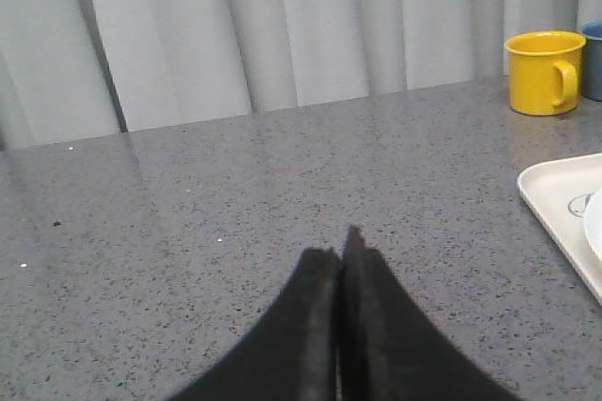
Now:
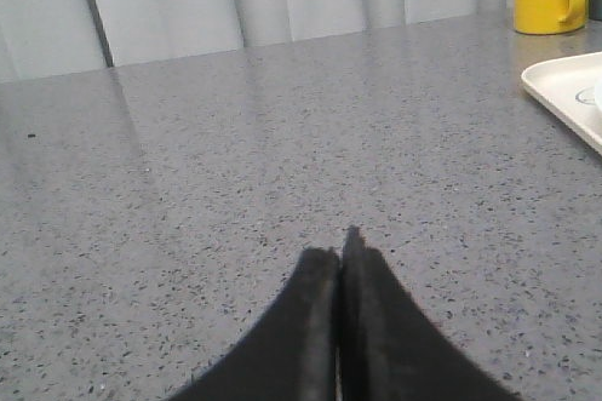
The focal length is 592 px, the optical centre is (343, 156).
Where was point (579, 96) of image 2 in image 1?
[571, 205]
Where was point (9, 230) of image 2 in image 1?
[48, 350]
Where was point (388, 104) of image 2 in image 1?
[392, 203]
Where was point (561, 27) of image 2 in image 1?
[555, 110]
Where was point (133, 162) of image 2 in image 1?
[157, 267]
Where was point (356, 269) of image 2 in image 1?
on the gripper
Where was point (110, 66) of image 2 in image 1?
[124, 131]
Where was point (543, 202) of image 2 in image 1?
[536, 344]
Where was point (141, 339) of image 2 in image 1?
out of view
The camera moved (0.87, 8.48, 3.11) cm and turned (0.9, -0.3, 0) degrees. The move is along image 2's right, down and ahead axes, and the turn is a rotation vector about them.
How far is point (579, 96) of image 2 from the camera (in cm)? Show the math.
In image 1: (571, 205)
Lens distortion: small
Corrected for the turn = (571, 205) rotated by (-0.9, 0.3, 0) degrees = (575, 214)
Disparity in y = 214 - 96 = 118 px
Pixels from centre = 214 - 156 = 58 px
Depth = (focal length * move down - pixels from centre * move ahead) / disparity = (592 * 8.48 - 58 * 3.11) / 118 = (5020.16 - 180.38) / 118 = 4839.78 / 118 = 41.0 cm
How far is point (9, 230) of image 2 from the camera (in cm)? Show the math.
In image 1: (48, 350)
Lens distortion: small
Corrected for the turn = (48, 350) rotated by (-0.9, 0.3, 0) degrees = (50, 360)
Disparity in y = 360 - 230 = 130 px
Pixels from centre = 360 - 156 = 204 px
Depth = (focal length * move down - pixels from centre * move ahead) / disparity = (592 * 8.48 - 204 * 3.11) / 130 = (5020.16 - 634.44) / 130 = 4385.72 / 130 = 33.7 cm
